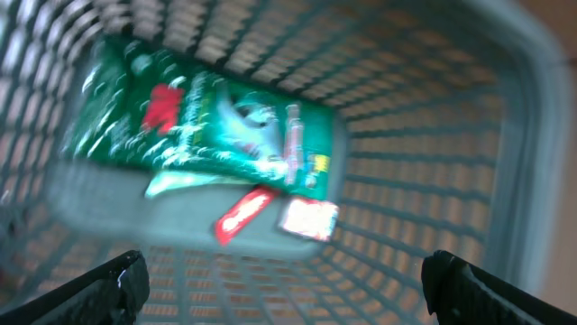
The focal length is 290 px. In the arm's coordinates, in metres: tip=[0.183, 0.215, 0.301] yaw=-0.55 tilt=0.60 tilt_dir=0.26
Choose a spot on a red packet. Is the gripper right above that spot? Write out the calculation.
Red packet: pixel (255, 201)
Going straight down, the gripper lands at: (189, 184)
Gap right in the picture ≈ 0.086 m
Gap up in the picture ≈ -0.028 m
Picture right, in the arm's axes = (cos(yaw), sin(yaw)) = (cos(-0.55), sin(-0.55)) = (0.853, -0.523)
Picture up, in the arm's axes = (-sin(yaw), cos(yaw)) = (0.523, 0.853)
Move = gap right × picture right + gap up × picture up = 0.086 × (0.853, -0.523) + (-0.028) × (0.523, 0.853) = (0.059, -0.069) m
Target = tip + move = (0.183, 0.215) + (0.059, -0.069) = (0.242, 0.146) m
Length of the move = √(0.059² + (-0.069)²) = 0.091 m
Lined up (within 0.02 m)? 0.091 ≥ 0.02, so no
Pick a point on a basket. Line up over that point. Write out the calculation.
Basket: pixel (431, 72)
Going straight down, the gripper lands at: (189, 184)
Gap right in the picture ≈ 0.207 m
Gap up in the picture ≈ 0.116 m
Picture right, in the arm's axes = (cos(yaw), sin(yaw)) = (cos(-0.55), sin(-0.55)) = (0.853, -0.523)
Picture up, in the arm's axes = (-sin(yaw), cos(yaw)) = (0.523, 0.853)
Move = gap right × picture right + gap up × picture up = 0.207 × (0.853, -0.523) + 0.116 × (0.523, 0.853) = (0.237, -0.009) m
Target = tip + move = (0.183, 0.215) + (0.237, -0.009) = (0.420, 0.206) m
Length of the move = √(0.237² + (-0.009)²) = 0.237 m
Lined up before the move (within 0.02 m)? 0.237 ≥ 0.02, so no
